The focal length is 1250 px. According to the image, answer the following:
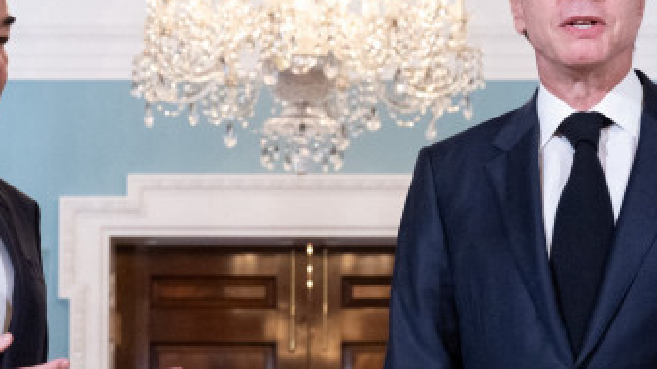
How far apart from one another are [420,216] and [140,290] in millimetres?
4252

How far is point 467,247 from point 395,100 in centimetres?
341

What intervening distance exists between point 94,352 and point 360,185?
4.62ft

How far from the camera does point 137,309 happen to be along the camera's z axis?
5.92 m

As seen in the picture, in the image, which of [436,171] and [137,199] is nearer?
[436,171]

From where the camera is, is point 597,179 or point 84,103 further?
point 84,103

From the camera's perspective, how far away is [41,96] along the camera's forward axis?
567cm

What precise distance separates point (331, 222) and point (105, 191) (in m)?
1.03

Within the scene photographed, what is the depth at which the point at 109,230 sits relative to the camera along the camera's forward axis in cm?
562

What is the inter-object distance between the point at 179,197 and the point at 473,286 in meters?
3.98

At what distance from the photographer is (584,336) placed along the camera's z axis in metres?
1.67

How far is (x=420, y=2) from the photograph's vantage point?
4.27m

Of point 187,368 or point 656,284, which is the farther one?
point 187,368

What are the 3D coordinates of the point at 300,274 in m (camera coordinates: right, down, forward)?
(-0.13, 0.43, 5.94)

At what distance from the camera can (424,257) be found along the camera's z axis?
1784mm

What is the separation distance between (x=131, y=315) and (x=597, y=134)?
4.39 meters

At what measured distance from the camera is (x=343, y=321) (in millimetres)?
5930

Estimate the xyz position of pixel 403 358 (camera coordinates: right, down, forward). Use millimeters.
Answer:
(104, 241, 1732)

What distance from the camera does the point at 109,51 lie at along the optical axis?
5.71 meters

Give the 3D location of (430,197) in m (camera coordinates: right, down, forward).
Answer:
(0.15, 0.02, 1.83)

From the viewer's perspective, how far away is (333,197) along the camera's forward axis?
5.67 meters
